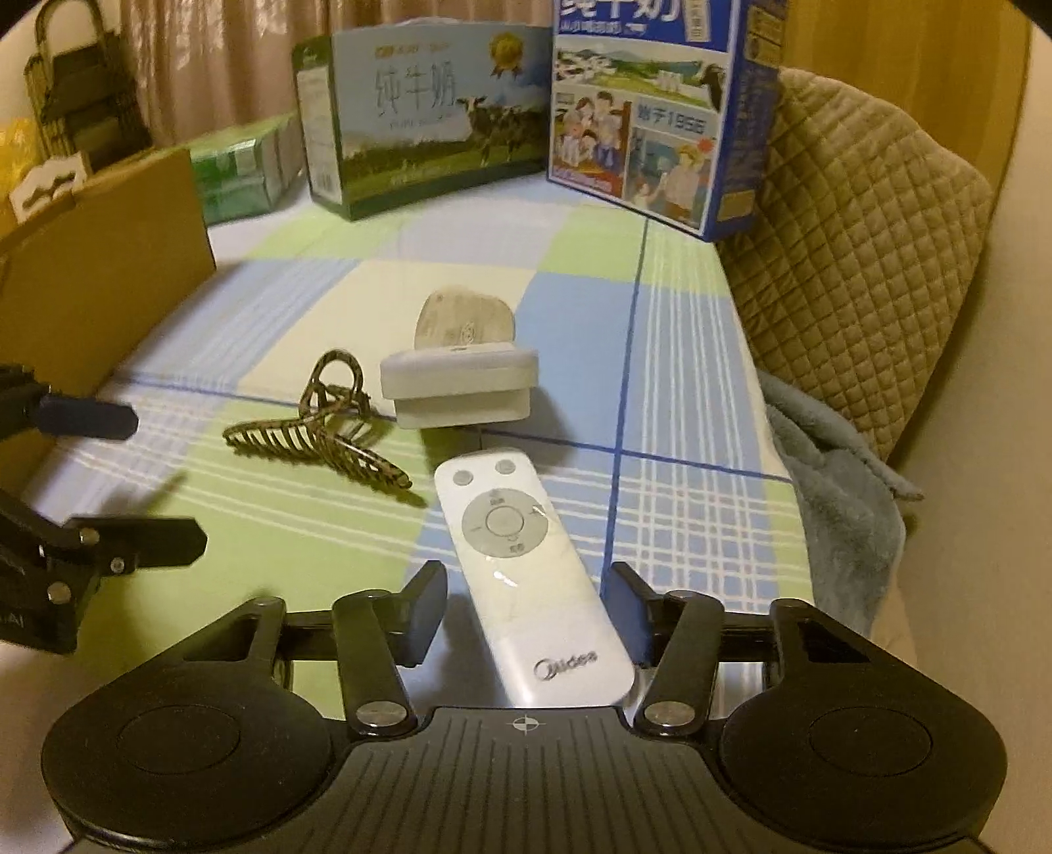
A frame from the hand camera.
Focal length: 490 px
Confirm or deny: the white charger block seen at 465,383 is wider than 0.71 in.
Yes
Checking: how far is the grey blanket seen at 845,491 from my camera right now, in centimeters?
Approximately 50 cm
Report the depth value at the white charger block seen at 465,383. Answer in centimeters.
Approximately 19 cm
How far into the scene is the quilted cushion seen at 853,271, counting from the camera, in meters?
Approximately 0.48 m
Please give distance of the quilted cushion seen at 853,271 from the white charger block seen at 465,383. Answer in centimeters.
Approximately 55 cm
